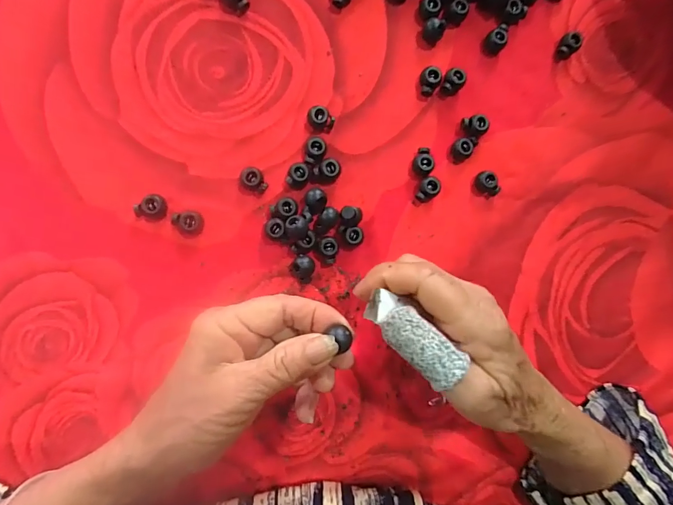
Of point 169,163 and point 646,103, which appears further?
point 646,103

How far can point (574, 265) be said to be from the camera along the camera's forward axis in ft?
0.972

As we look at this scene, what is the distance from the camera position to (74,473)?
0.644ft

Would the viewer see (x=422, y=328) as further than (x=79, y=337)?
No

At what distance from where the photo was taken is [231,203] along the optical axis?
0.267 metres

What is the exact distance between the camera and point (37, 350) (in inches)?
9.65

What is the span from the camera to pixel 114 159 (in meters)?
0.253

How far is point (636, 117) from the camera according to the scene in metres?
0.306

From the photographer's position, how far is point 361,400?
269mm

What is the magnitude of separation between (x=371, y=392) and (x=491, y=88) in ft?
0.789

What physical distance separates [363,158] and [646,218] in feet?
0.758

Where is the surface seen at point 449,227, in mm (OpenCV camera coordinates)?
(84, -18, 286)

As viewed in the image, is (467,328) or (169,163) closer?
(467,328)

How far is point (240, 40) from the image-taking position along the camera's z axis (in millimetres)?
266

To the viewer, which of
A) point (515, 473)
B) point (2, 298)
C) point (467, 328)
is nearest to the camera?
point (467, 328)

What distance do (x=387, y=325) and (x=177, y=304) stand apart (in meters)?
0.148

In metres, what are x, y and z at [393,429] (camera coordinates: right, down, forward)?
(0.040, 0.124, 0.270)

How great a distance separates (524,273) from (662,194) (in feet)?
0.441

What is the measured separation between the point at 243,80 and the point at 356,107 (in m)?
0.081

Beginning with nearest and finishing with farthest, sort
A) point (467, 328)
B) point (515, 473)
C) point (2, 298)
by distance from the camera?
point (467, 328) < point (2, 298) < point (515, 473)

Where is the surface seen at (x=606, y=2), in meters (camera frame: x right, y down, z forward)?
(0.213, -0.197, 0.304)

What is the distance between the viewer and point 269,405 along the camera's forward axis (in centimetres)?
26.8

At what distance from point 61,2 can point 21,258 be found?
0.544ft
